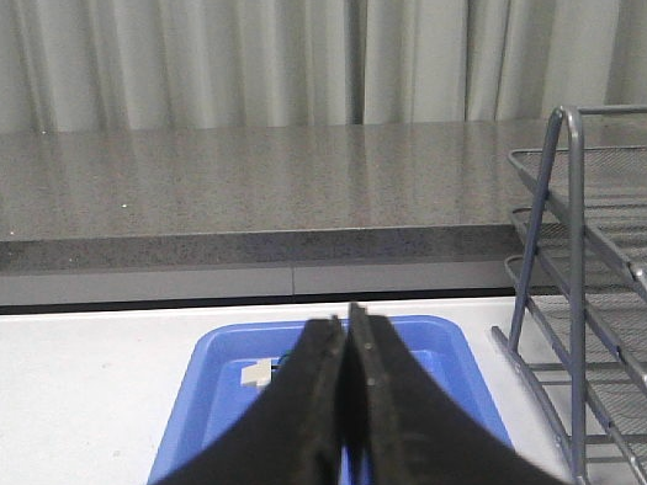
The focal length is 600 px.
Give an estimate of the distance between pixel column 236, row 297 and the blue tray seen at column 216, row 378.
About 168 mm apart.
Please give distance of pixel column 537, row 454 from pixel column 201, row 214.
My estimate is 473 mm.
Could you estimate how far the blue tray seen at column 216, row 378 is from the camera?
Somewhere near 590 mm.
